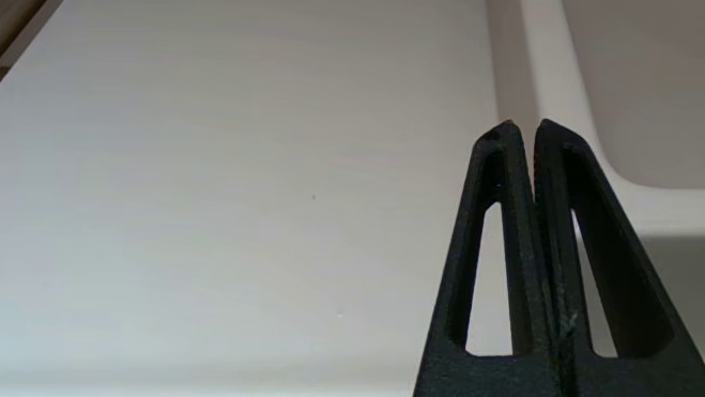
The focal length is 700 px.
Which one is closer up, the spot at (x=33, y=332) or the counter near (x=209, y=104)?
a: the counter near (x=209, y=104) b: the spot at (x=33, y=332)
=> b: the spot at (x=33, y=332)
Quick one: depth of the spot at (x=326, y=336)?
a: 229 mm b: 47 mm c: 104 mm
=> a: 229 mm
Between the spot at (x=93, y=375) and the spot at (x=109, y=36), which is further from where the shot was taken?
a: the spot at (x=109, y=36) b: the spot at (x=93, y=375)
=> a: the spot at (x=109, y=36)
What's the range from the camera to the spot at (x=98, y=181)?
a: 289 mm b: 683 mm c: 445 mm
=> a: 289 mm
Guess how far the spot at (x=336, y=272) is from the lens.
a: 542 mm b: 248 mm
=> b: 248 mm
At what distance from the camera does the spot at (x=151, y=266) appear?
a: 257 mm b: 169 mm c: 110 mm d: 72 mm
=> a: 257 mm
